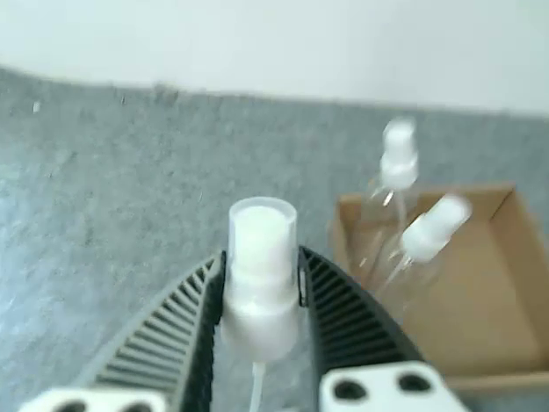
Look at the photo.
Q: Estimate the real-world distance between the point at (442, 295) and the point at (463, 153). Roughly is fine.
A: About 18 cm.
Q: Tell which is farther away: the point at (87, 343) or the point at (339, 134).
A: The point at (339, 134).
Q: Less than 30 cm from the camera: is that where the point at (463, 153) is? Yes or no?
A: No.
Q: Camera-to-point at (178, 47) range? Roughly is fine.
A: About 45 cm.
